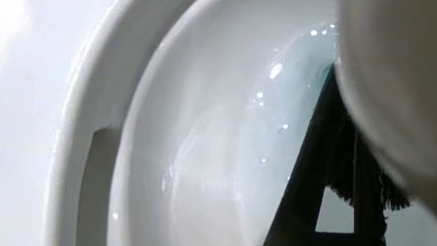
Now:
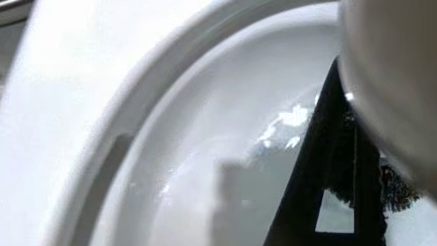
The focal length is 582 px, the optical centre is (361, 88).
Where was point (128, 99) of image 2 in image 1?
[93, 90]
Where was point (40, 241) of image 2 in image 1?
[42, 239]
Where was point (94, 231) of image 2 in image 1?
[103, 223]
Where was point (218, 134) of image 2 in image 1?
[214, 105]
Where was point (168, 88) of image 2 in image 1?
[138, 72]
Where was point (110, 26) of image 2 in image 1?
[54, 23]
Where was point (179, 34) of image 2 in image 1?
[122, 15]
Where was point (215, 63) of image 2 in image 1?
[180, 38]
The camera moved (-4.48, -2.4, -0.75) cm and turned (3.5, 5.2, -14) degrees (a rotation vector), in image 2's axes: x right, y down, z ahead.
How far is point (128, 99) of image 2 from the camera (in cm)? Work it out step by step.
Same point in image 1: (93, 90)
Lens distortion: small
With the camera's turn undone = (93, 90) rotated by (-3.5, -5.2, 14) degrees = (30, 52)
Parallax in x = 30 − 128 = -98 px
Pixels from centre = 30 − 361 = -331 px
Depth = (focal length × move right − pixels from centre × move ahead) ÷ parallax = (582 × (-4.48) − (-331) × (-0.75)) ÷ (-98) = (-2607.36 − 248.25) ÷ (-98) = -2855.61 ÷ (-98) = 29.1 cm
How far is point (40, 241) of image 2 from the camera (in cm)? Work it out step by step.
Same point in image 1: (42, 239)
Lens distortion: too large to triangulate
Depth ≈ 26.5 cm
